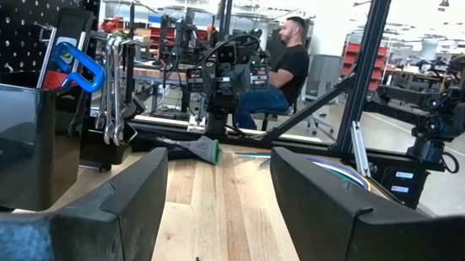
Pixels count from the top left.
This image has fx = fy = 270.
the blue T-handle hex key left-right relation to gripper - Left
